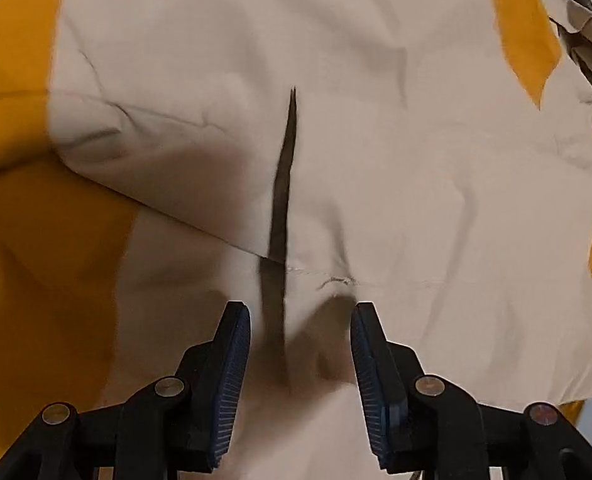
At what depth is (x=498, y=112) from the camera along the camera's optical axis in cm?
18.7

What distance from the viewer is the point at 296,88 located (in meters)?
0.126

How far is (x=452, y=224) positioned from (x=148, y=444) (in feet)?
0.499

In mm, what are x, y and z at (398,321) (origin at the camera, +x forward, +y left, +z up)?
(159, -43, -35)

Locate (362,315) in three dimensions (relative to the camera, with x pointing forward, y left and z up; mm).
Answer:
(113, -20, -22)

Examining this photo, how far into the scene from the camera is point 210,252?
121 mm

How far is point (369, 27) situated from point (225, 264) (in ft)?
0.344

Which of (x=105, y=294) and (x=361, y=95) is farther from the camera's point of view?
(x=361, y=95)

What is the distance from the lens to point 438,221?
0.539 feet

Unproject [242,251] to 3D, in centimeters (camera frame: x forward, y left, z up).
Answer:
(12.5, 1.7, -0.4)

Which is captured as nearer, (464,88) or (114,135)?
(114,135)

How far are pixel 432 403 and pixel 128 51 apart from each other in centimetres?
12.6

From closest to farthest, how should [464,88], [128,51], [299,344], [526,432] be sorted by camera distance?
[526,432] < [128,51] < [299,344] < [464,88]

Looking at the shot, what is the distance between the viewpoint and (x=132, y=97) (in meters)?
0.103

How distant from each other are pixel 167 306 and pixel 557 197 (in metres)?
0.246

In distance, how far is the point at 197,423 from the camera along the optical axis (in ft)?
0.242

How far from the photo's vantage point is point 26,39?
84mm

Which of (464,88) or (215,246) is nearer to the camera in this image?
(215,246)

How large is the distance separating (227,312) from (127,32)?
9.1 cm

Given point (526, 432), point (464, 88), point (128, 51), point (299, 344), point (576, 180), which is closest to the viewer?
point (526, 432)

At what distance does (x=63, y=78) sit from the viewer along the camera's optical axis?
93mm

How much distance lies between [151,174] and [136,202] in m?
0.010

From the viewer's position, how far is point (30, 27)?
0.083 metres
